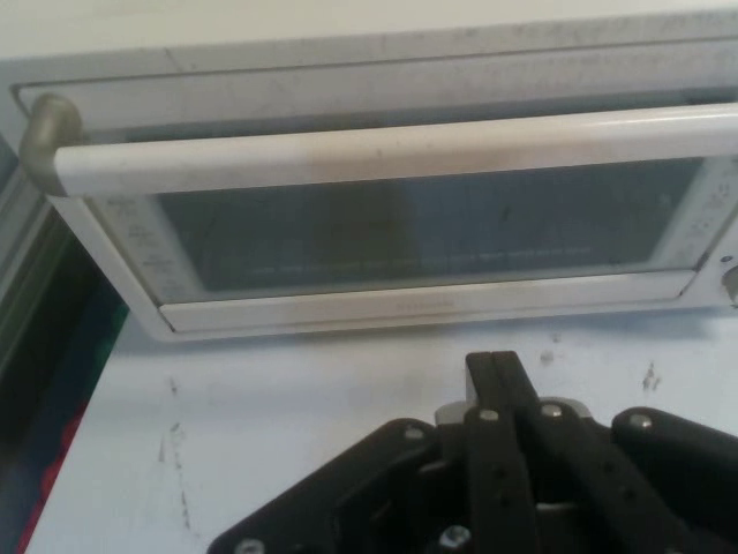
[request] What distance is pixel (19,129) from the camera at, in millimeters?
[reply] 348 millimeters.
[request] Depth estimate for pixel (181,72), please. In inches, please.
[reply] 12.7 inches.
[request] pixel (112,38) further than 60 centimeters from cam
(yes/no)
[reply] No.
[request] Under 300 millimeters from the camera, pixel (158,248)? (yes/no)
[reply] No.
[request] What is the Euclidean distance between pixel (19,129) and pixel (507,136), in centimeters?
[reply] 23.8 centimeters.
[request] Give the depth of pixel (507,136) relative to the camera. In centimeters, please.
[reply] 30.6 centimeters.
